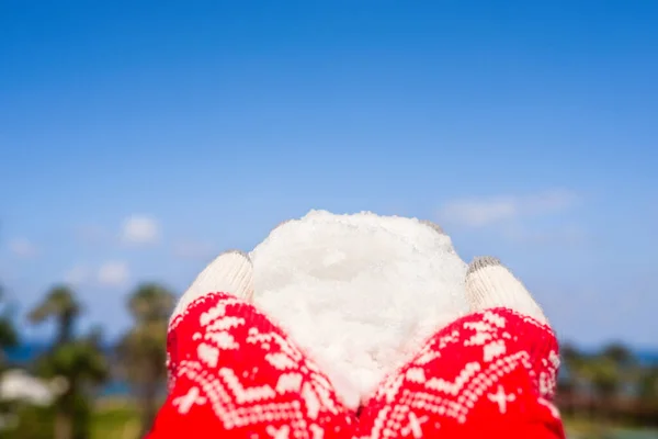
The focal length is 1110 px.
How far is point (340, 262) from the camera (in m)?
0.529
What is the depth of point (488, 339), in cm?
49.7
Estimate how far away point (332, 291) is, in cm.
51.9
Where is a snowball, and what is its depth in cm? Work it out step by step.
Location: (359, 290)
Opposite edges: (256, 281), (466, 303)
Span in pixels = √((466 - 256)² + (303 - 281)²) = 211 px
Actual span ≈ 10.0 cm
Distance from the camera = focal length × actual span / span in pixels = 1110 × 10.0 / 211 = 52.6 cm
